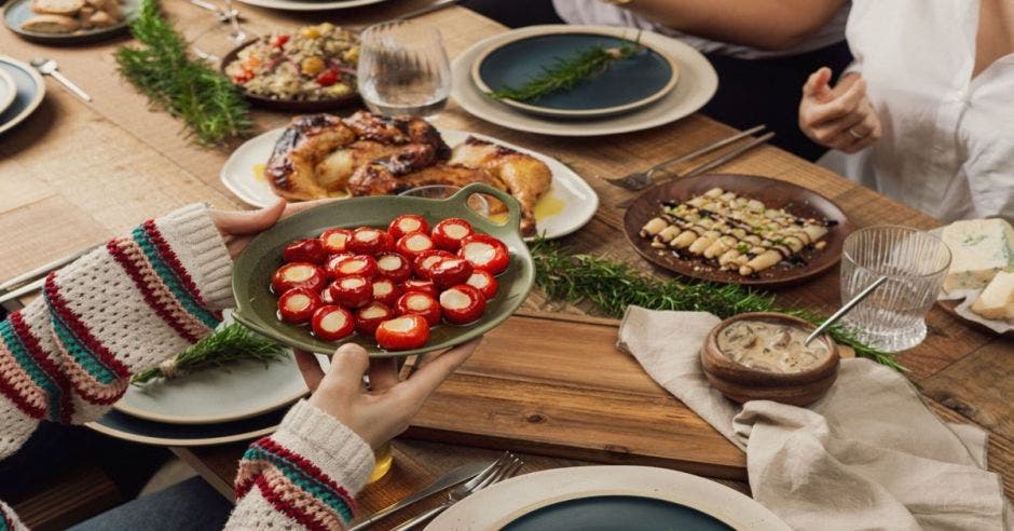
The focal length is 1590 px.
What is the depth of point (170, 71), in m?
1.723
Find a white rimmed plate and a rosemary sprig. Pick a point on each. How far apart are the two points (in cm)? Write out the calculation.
White rimmed plate: at (557, 203), depth ≈ 148.7 cm
Rosemary sprig: at (663, 295), depth ≈ 133.6 cm
Difference in the image plane ≈ 11.8 cm
Depth difference = 148.7 - 133.6 = 15.1 cm
Straight-line distance = √(difference in the image plane² + depth difference²) = √(11.8² + 15.1²) = 19.2 cm
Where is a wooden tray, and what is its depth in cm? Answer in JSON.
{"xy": [571, 400], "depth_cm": 122.1}
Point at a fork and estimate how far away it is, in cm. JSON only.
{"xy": [648, 174], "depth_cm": 153.4}
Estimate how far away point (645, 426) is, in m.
1.199
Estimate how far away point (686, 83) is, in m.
1.715
